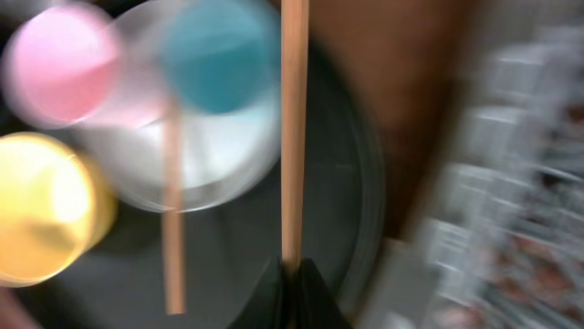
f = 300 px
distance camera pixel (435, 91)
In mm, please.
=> ~260 mm
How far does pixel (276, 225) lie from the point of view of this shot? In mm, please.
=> ~269 mm
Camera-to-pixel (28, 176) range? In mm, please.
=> ~268 mm
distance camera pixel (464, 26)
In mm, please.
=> ~259 mm
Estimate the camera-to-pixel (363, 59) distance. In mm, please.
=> ~266 mm
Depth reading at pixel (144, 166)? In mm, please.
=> ~278 mm
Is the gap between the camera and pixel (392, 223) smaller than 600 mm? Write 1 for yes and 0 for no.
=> 1
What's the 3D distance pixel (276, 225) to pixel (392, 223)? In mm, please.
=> ~103 mm
